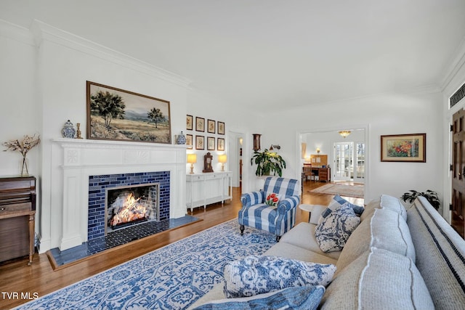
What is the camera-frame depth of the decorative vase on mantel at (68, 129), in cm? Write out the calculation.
Opposite edges: (68, 119), (68, 138)
Real size parallel to the image plane ≈ 24.8 cm
Apparent size = 138 - 119 = 19 px
Focal length ≈ 210 px
Depth = focal length · real size / apparent size = 210 · 24.8 / 19 = 274.1 cm
